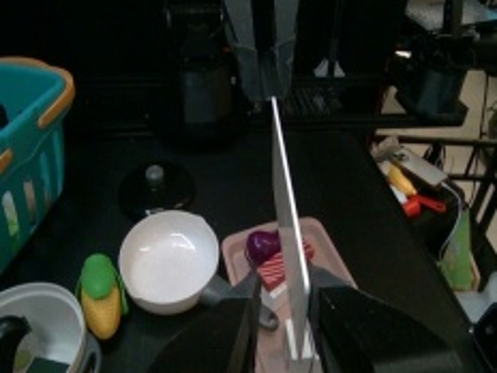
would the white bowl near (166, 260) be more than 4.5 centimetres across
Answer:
yes
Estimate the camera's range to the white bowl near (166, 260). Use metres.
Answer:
~0.421 metres
